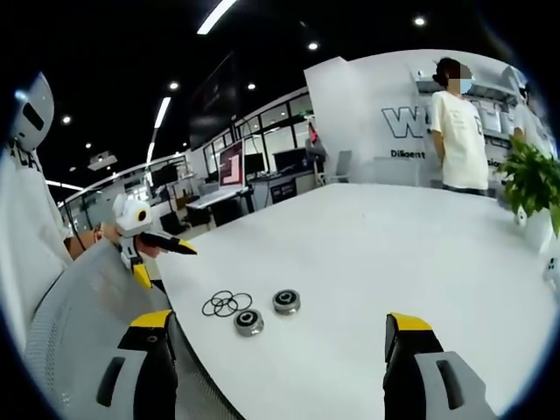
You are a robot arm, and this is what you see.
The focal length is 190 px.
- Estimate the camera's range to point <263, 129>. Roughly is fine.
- approx. 4.01 metres
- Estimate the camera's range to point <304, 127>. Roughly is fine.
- approx. 3.41 metres
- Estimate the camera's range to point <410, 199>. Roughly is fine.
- approx. 0.65 metres
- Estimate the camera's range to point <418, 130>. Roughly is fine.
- approx. 1.68 metres
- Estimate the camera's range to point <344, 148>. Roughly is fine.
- approx. 2.32 metres
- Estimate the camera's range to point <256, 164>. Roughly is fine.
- approx. 2.92 metres
